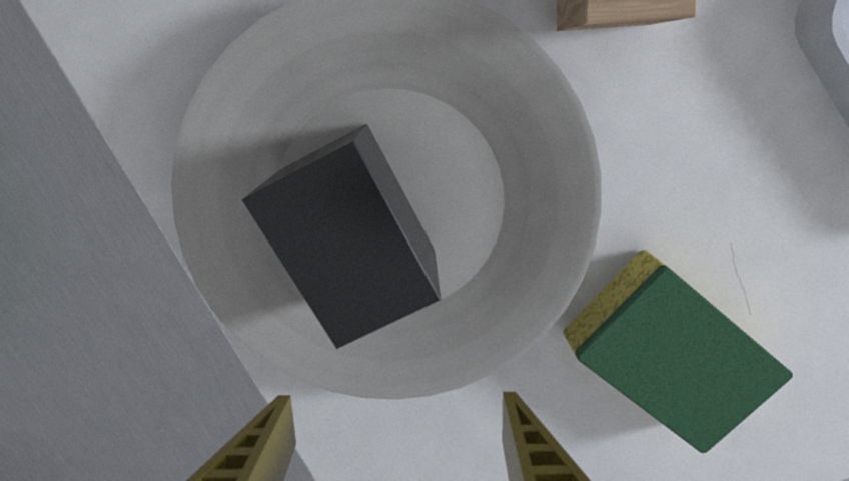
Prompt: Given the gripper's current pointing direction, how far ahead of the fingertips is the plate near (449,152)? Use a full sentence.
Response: In the pointing direction, the distance still to close between the jaws and the plate near (449,152) is 15.3 cm.

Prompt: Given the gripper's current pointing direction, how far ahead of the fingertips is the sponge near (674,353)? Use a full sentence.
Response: In the pointing direction, the distance still to close between the jaws and the sponge near (674,353) is 13.5 cm.

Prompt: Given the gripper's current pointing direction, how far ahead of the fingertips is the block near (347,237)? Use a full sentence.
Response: In the pointing direction, the distance still to close between the jaws and the block near (347,237) is 9.1 cm.

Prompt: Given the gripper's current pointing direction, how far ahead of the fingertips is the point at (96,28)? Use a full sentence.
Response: In the pointing direction, the distance still to close between the jaws and the point at (96,28) is 15.0 cm.

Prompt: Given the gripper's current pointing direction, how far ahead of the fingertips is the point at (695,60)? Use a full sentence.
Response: In the pointing direction, the distance still to close between the jaws and the point at (695,60) is 16.1 cm.

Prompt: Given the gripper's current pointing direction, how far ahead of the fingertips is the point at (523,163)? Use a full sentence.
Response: In the pointing direction, the distance still to close between the jaws and the point at (523,163) is 15.0 cm.

